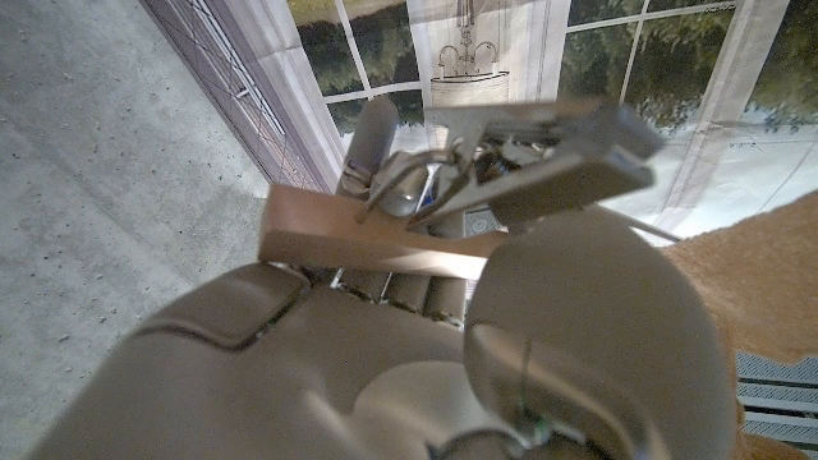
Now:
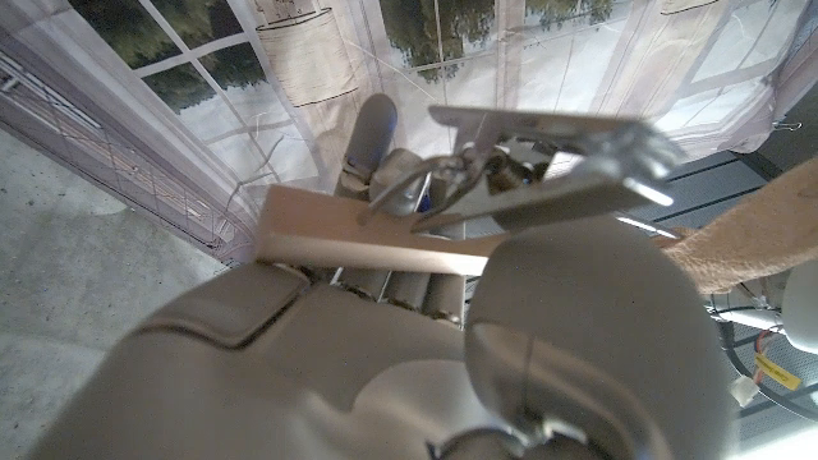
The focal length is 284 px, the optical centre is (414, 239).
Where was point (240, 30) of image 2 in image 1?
[417, 78]
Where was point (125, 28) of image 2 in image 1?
[331, 65]
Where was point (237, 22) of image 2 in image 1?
[417, 72]
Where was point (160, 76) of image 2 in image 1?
[340, 104]
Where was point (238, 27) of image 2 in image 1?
[416, 76]
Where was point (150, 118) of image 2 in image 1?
[320, 135]
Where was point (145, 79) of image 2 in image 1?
[328, 105]
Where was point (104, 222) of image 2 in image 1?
[257, 204]
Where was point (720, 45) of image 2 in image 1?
out of view
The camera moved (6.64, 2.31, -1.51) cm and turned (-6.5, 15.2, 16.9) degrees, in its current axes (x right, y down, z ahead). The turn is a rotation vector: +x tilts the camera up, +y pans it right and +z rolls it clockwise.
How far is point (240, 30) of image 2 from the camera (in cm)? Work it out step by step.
Same point in image 1: (417, 78)
Lens distortion: small, but non-square pixels can throw off triangulation
Estimated depth: about 39.0 cm
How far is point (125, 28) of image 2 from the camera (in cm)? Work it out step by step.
Same point in image 1: (331, 65)
Lens distortion: small, but non-square pixels can throw off triangulation
Estimated depth: about 36.1 cm
